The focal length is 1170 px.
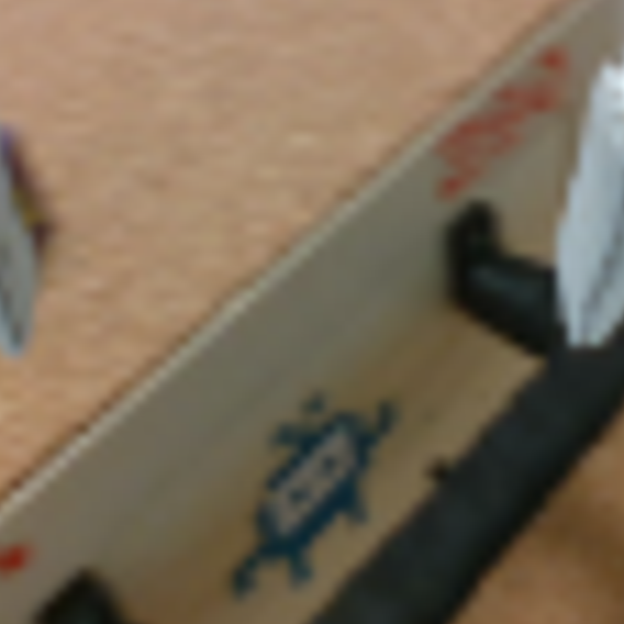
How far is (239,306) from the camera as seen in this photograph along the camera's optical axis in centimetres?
34.0

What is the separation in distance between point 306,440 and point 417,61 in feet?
0.450

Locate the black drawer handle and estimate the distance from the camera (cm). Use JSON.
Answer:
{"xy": [451, 551], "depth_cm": 35.4}

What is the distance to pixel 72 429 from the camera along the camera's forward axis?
0.310m

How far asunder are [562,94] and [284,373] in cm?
16.2

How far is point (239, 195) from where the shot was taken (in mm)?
367

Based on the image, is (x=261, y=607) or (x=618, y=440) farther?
(x=618, y=440)

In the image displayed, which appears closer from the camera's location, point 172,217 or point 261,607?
point 172,217

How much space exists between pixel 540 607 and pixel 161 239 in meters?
0.264

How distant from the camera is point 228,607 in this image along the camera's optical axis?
0.403m

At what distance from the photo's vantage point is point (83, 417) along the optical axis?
31.1cm

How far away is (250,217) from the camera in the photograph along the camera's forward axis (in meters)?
0.359

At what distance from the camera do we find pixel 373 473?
0.443 meters

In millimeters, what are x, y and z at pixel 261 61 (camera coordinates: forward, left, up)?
(420, 18, 91)

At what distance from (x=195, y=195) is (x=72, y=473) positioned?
0.336 feet

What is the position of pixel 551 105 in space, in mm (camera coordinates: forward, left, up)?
(438, -90, 78)

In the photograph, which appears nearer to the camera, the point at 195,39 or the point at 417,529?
the point at 417,529

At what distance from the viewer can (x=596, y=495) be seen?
0.557 m
